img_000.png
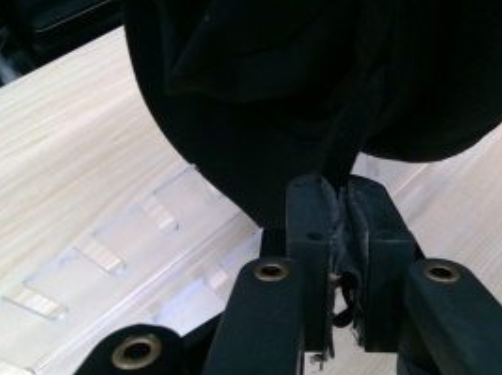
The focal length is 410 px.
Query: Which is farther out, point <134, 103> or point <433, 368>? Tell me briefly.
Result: Point <134, 103> is deeper.
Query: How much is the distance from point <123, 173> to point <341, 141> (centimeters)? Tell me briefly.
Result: The distance is about 29.0 centimetres.
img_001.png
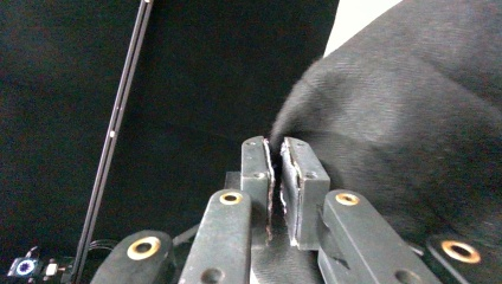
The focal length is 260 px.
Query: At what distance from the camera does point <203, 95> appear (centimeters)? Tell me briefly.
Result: The camera is 119.2 centimetres from point <203, 95>.
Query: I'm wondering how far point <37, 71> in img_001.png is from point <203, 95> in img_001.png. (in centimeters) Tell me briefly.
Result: 62.3 centimetres or so.
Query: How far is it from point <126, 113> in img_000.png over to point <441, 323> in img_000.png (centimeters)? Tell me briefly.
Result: It's about 39.5 centimetres.
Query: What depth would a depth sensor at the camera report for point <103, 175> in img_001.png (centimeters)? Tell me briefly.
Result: That's 109.3 centimetres.
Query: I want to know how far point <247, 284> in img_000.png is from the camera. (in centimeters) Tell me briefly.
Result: That's 7.1 centimetres.
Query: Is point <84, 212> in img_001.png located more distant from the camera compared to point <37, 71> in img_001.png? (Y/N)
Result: Y
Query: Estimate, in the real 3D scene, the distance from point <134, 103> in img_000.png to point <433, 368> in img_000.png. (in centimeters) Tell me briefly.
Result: Around 39.8 centimetres, point to point.
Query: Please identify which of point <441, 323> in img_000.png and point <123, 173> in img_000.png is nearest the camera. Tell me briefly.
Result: Point <441, 323> in img_000.png.
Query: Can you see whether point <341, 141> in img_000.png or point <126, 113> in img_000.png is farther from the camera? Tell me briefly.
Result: It's point <126, 113> in img_000.png.
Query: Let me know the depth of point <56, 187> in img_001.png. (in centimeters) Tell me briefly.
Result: It's 107.4 centimetres away.
